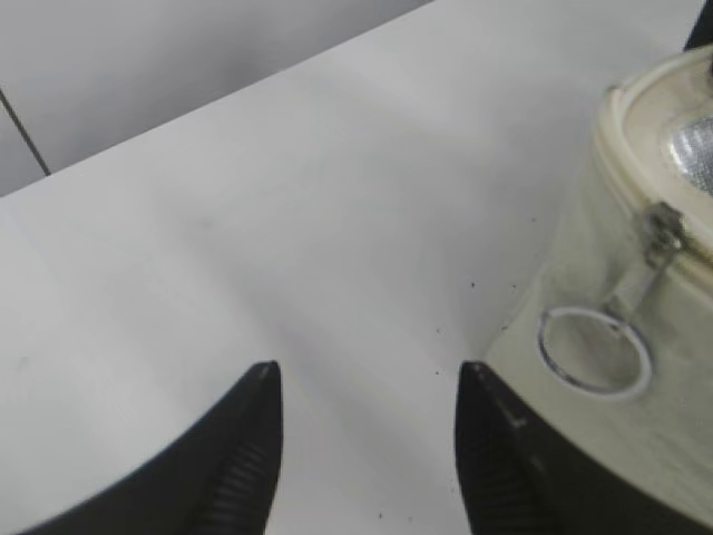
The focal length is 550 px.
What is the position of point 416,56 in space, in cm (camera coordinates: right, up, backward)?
(4.4, 14.2, -40.4)

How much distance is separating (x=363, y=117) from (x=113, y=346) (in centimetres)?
20.5

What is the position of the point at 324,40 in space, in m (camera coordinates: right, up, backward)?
(-0.027, 0.177, -0.466)

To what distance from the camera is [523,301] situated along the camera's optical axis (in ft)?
0.89

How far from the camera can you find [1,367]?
0.813 ft

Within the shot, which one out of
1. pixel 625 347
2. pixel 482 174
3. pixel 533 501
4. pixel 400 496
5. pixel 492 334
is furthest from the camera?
pixel 482 174

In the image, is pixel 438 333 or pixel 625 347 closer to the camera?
pixel 625 347

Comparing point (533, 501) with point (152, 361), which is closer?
point (533, 501)

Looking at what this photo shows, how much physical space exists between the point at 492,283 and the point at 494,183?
73mm

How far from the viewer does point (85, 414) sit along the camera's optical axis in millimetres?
235

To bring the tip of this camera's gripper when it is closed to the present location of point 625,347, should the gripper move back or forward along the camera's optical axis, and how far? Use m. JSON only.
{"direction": "forward", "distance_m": 0.023}

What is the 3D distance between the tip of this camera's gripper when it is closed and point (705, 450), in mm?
87

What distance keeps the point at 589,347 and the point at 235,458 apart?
4.45 inches

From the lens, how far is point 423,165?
1.089 ft

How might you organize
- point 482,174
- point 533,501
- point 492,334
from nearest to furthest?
1. point 533,501
2. point 492,334
3. point 482,174

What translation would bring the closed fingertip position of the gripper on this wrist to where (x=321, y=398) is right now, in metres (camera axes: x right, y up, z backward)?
(-0.018, -0.030, -0.119)

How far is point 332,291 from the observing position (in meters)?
0.28

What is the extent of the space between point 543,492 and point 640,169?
0.08 meters

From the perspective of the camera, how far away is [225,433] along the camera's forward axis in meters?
0.09

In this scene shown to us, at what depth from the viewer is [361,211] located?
1.013 feet

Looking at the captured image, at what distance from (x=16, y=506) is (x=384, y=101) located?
0.29 meters

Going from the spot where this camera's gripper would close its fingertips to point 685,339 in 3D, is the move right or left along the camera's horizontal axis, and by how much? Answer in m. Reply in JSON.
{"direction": "right", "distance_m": 0.070}

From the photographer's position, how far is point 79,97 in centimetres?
34.3

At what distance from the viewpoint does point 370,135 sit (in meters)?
0.35

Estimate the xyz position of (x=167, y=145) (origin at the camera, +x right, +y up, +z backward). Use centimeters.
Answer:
(-11.8, 6.5, -34.5)

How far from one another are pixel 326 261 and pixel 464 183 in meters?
0.10

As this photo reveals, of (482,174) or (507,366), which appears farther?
(482,174)
